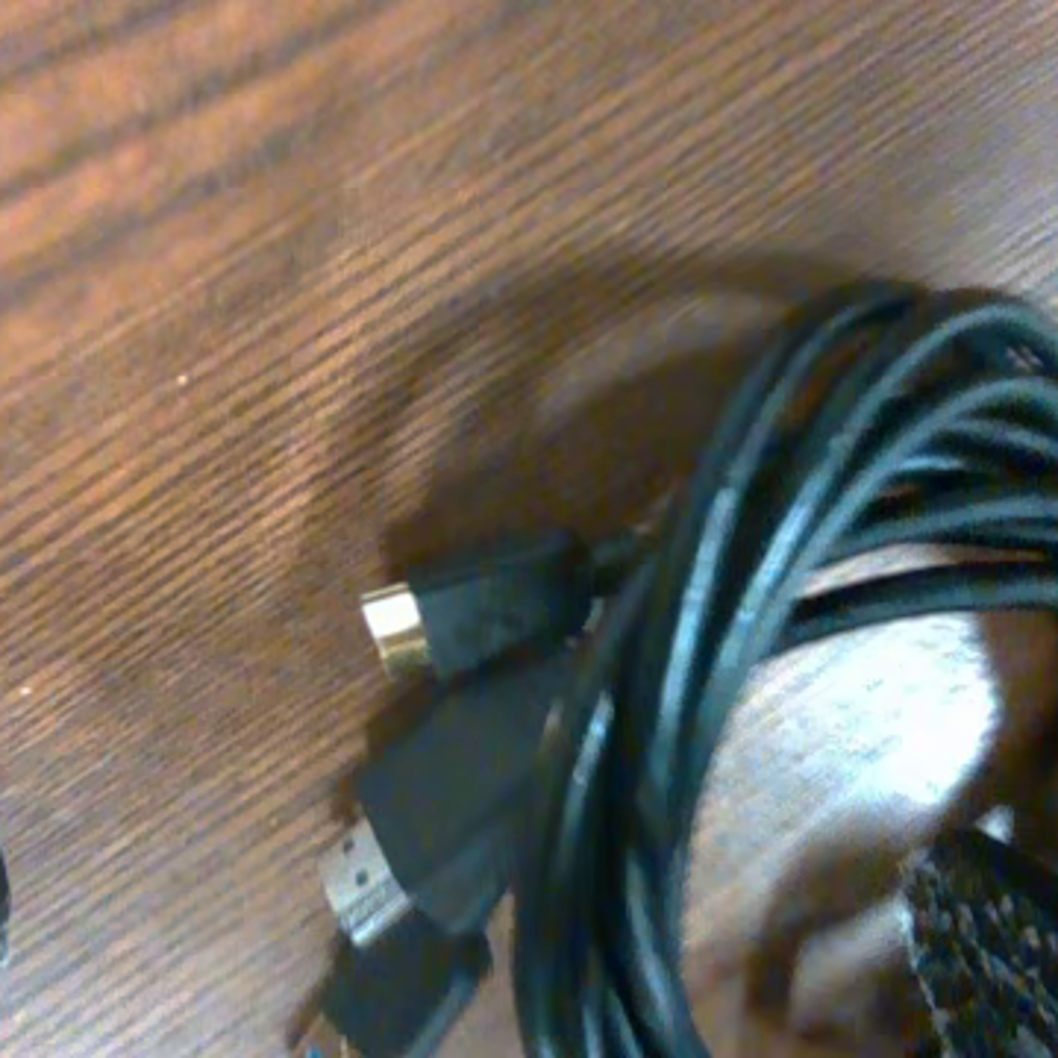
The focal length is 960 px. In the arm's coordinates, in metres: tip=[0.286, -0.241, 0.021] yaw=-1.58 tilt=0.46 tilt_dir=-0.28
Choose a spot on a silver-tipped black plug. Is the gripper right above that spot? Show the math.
Silver-tipped black plug: pixel (415, 824)
Spot straight below the gripper: (453, 817)
Gap right in the image ≈ -0.004 m
Gap up in the image ≈ -0.001 m
Image right, in the arm's axes = (cos(yaw), sin(yaw)) = (cos(-1.58), sin(-1.58)) = (-0.009, -1.000)
Image up, in the arm's axes = (-sin(yaw), cos(yaw)) = (1.000, -0.009)
Move = gap right * image right + gap up * image up = -0.004 * (-0.009, -1.000) + (-0.001) * (1.000, -0.009) = (-0.001, 0.004) m
Goal = tip + move = (0.286, -0.241) + (-0.001, 0.004) = (0.285, -0.237) m
Length of the move = sqrt((-0.001)^2 + 0.004^2) = 0.004 m
Lined up (within 0.02 m)? 0.004 < 0.02, so yes
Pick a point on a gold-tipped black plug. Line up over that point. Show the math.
Gold-tipped black plug: pixel (462, 615)
Spot straight below the gripper: (453, 817)
Gap right in the image ≈ 0.002 m
Gap up in the image ≈ 0.023 m
Image right, in the arm's axes = (cos(yaw), sin(yaw)) = (cos(-1.58), sin(-1.58)) = (-0.009, -1.000)
Image up, in the arm's axes = (-sin(yaw), cos(yaw)) = (1.000, -0.009)
Move = gap right * image right + gap up * image up = 0.002 * (-0.009, -1.000) + 0.023 * (1.000, -0.009) = (0.023, -0.002) m
Goal = tip + move = (0.286, -0.241) + (0.023, -0.002) = (0.309, -0.243) m
Length of the move = sqrt(0.023^2 + (-0.002)^2) = 0.023 m
Lined up before moving (within 0.02 m)? 0.023 >= 0.02, so no
